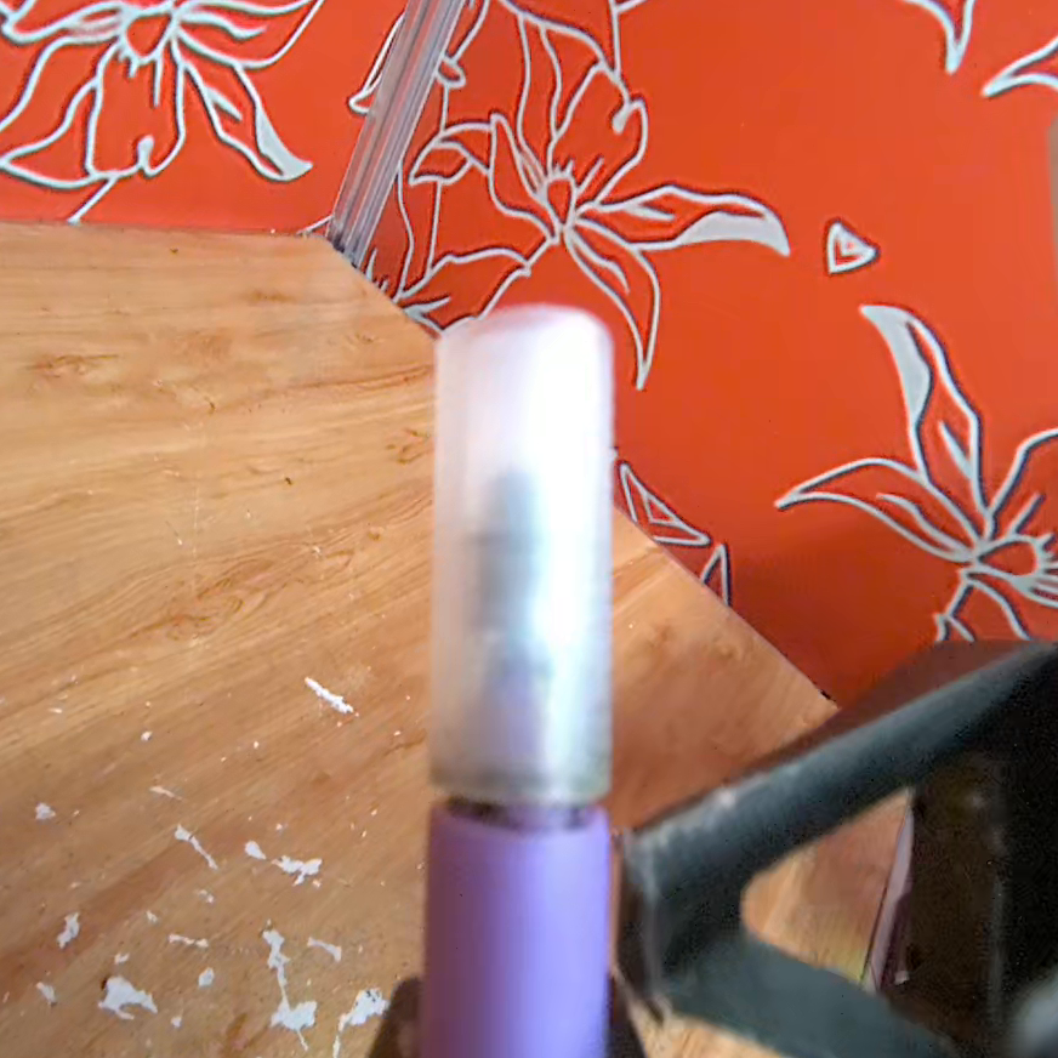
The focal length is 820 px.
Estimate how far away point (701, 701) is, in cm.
56.7
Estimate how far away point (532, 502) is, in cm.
6.1
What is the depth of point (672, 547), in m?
0.79
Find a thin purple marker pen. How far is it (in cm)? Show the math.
Location: (528, 1024)
Endpoints: (435, 807), (603, 811)
Apparent size = √((603 - 435)² + (811 - 807)²) = 168 px
Real size ≈ 1.3 cm
Depth = focal length · real size / apparent size = 820 · 1.3 / 168 = 6.3 cm
